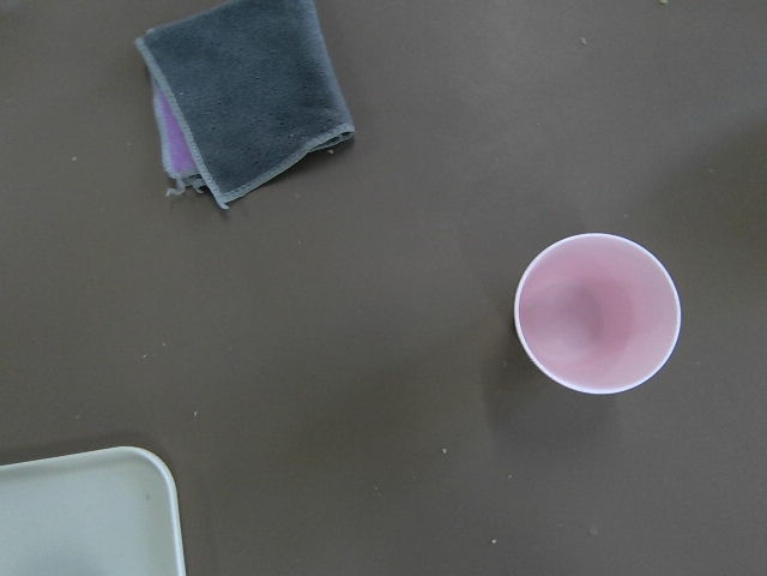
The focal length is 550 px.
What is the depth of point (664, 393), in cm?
33.5
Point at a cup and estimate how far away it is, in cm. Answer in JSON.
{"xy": [597, 309], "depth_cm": 34.2}
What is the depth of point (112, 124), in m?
0.394
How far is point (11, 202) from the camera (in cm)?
39.8
